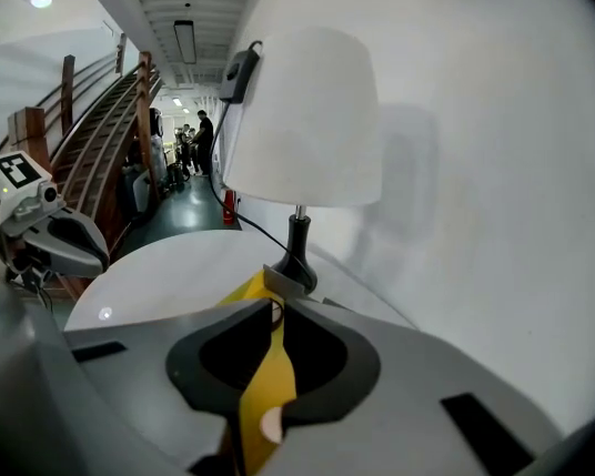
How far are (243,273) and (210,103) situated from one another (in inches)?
168.04

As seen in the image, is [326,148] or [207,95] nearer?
[326,148]

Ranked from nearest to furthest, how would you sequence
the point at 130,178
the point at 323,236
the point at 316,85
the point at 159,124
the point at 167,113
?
the point at 316,85
the point at 323,236
the point at 130,178
the point at 159,124
the point at 167,113

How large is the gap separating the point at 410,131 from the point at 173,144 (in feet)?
14.76

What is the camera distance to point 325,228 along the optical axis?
0.45 m

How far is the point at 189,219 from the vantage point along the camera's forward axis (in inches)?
73.83

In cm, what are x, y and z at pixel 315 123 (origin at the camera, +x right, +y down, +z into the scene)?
(1.7, -9.3, 11.8)

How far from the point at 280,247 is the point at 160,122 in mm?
4045

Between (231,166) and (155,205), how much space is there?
8.753 feet

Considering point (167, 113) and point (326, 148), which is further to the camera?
point (167, 113)

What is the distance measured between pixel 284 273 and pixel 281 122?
0.792ft

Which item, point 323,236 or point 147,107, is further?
point 147,107

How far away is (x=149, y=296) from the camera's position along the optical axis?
0.23 m

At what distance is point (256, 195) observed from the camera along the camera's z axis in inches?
5.68

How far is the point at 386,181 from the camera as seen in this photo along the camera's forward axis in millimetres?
269

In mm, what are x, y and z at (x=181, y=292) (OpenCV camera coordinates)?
(-209, 106, 262)

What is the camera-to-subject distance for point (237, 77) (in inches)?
4.27

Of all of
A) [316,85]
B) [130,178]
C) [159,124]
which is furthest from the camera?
[159,124]

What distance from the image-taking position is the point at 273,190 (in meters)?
0.14

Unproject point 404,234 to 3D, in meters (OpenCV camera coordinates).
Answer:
(0.181, -0.002, 0.262)

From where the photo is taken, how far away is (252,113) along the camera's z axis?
0.411 ft

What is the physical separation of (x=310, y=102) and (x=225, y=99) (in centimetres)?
8.5

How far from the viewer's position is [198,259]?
13.41 inches
